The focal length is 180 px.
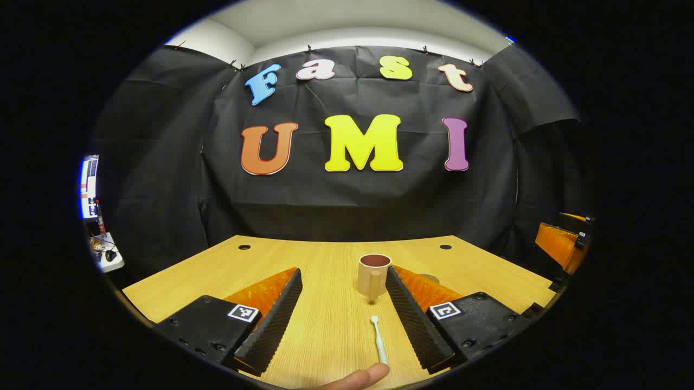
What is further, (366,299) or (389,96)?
(389,96)

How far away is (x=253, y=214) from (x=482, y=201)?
108.8 cm

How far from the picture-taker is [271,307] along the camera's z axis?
7.6cm

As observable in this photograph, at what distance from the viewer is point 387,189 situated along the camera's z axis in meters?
0.692

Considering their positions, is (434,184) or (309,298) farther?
(434,184)

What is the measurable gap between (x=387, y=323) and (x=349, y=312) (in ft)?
0.266

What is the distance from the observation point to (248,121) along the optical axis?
684 mm

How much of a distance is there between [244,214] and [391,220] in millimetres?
660

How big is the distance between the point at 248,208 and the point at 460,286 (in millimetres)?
846

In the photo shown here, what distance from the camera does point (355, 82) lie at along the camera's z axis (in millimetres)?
683

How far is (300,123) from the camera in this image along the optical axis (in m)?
0.702

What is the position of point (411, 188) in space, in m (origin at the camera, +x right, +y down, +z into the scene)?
(0.279, -0.050, 0.687)

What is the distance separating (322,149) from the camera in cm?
70.4

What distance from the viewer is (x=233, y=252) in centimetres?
49.1

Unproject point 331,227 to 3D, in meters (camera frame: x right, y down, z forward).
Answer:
(-0.057, 0.137, 0.719)

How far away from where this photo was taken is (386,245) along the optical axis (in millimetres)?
638
